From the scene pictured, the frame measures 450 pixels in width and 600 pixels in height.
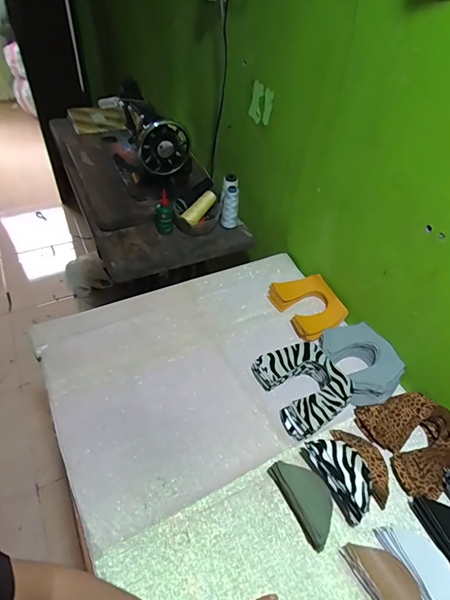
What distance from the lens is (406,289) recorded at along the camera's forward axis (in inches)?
25.12

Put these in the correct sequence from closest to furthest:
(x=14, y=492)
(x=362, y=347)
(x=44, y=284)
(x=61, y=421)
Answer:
(x=61, y=421) < (x=362, y=347) < (x=14, y=492) < (x=44, y=284)

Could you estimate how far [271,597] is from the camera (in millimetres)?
486

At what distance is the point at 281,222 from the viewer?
3.131ft

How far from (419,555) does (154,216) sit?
851mm

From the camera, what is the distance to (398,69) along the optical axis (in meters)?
0.554

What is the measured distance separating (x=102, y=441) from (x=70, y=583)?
26.2cm

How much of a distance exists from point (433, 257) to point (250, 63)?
0.597 meters

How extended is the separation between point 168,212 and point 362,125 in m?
0.476

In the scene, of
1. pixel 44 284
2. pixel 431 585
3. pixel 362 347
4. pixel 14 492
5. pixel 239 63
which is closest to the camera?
pixel 431 585

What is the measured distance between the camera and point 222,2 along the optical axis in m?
0.789

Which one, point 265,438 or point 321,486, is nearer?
point 321,486

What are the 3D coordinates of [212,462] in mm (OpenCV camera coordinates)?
(-19, 262, 600)

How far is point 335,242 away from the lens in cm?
77.4

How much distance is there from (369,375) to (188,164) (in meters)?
0.720

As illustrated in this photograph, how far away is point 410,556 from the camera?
51.8 centimetres

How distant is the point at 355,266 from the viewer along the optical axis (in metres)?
0.730

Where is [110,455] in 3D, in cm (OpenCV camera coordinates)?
(-18.3, 24.9, 59.8)

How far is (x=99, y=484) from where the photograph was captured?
22.10 inches

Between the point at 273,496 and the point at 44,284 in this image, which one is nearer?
the point at 273,496

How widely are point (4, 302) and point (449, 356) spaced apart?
67.75 inches

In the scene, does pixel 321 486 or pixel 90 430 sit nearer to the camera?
pixel 321 486

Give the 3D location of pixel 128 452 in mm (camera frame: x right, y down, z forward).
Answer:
(-156, 248, 604)
